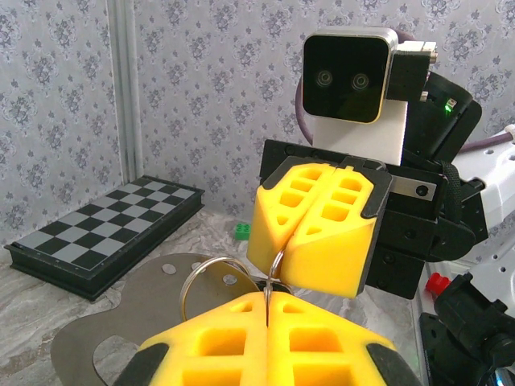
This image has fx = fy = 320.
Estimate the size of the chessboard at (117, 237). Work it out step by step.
Physical span ≈ 36.0 cm
Edge pixels: (40, 278), (202, 193)
Apparent span = √((202 − 40)² + (278 − 193)²) = 183 px
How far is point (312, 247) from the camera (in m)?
0.110
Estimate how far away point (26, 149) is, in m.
0.597
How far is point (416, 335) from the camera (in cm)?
49.5
